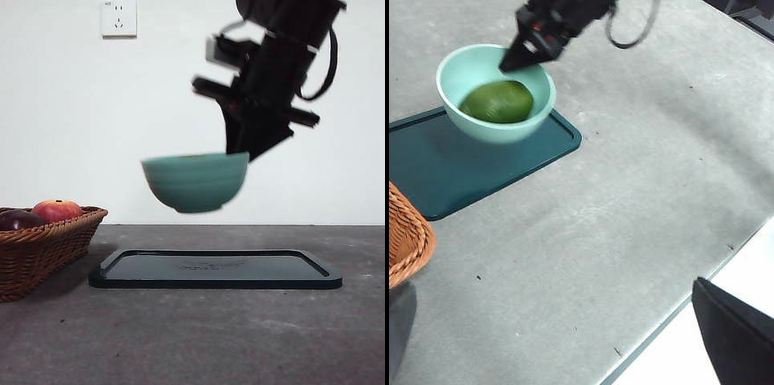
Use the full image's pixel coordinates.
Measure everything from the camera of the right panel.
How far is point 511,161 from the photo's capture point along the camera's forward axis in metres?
0.527

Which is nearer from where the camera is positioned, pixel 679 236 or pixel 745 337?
pixel 745 337

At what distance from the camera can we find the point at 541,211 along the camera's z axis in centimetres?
49.1

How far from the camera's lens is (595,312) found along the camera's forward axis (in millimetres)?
422

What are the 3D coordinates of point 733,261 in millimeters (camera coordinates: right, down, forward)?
(190, 87, 520)

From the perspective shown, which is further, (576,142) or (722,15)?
(722,15)

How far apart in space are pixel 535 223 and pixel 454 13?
495 millimetres

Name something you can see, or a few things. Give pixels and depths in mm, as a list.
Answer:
- tray (444, 163): 498 mm
- bowl (456, 74): 486 mm
- avocado (497, 101): 495 mm

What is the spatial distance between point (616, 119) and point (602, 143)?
6.9cm

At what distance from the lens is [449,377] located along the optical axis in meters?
0.347

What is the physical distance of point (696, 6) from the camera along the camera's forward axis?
3.388 ft

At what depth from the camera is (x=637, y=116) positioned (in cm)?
66.8

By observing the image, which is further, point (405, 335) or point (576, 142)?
point (576, 142)

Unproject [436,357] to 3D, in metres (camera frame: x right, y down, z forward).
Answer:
(-0.129, 0.149, 0.354)

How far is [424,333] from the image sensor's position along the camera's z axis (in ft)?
1.196

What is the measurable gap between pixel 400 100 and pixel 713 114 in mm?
517

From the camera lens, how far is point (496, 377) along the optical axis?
35.7 centimetres

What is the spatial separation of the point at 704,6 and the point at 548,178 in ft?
2.533
